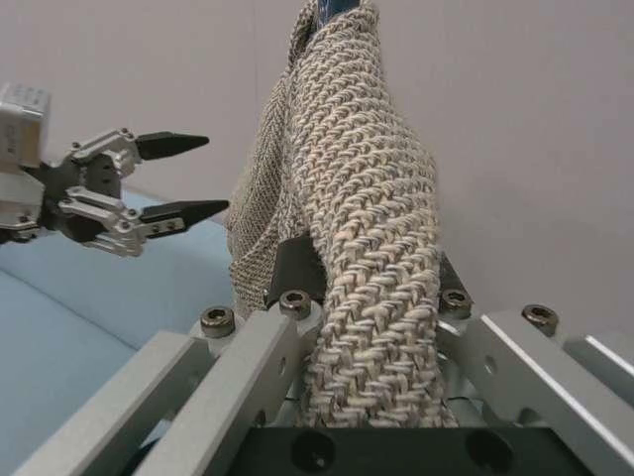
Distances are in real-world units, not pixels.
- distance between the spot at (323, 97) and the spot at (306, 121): 0.5 inches
